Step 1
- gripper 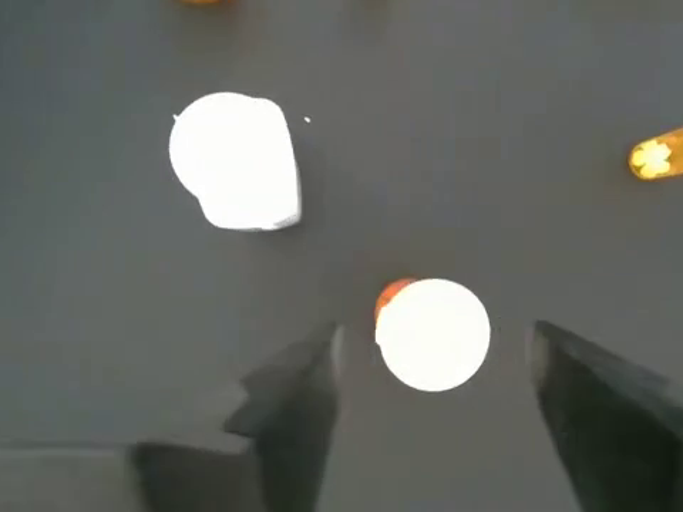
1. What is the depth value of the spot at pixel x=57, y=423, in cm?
23.9
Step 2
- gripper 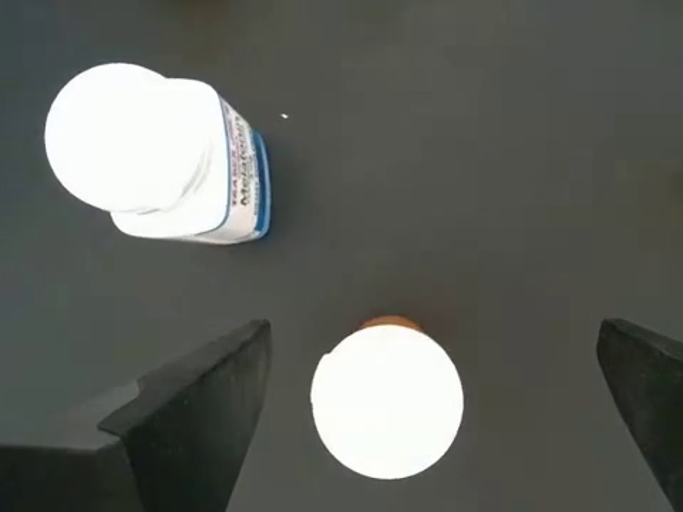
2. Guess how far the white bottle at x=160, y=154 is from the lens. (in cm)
12.4
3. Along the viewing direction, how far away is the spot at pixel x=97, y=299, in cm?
21.1
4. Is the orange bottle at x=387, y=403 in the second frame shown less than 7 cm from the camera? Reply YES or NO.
NO
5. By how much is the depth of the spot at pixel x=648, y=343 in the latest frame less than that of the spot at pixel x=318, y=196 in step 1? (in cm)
16.0
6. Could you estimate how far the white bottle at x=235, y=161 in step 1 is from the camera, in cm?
15.8
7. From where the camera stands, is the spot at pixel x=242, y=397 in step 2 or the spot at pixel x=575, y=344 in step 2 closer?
spot at pixel x=242, y=397 in step 2
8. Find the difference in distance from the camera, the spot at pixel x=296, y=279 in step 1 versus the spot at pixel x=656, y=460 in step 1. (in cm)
18.5
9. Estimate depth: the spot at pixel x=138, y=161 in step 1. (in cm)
23.9
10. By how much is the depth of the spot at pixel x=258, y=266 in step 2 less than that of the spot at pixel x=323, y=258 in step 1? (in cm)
3.8
